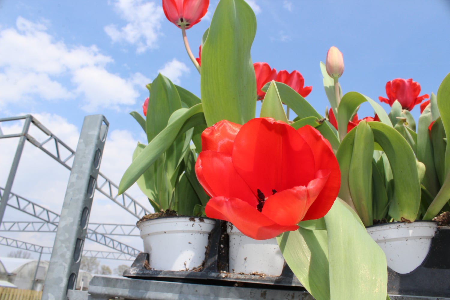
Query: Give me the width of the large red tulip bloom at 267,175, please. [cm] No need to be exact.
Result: Around 12 centimetres
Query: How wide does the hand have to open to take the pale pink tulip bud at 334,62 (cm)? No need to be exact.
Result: Around 3 centimetres
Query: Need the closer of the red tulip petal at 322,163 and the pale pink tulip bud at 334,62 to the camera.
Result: The red tulip petal
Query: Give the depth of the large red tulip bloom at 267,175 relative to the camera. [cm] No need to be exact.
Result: Around 37 centimetres
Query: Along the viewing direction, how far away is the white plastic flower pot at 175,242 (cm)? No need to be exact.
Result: Around 58 centimetres
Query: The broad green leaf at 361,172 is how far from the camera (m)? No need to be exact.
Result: Around 0.53 metres
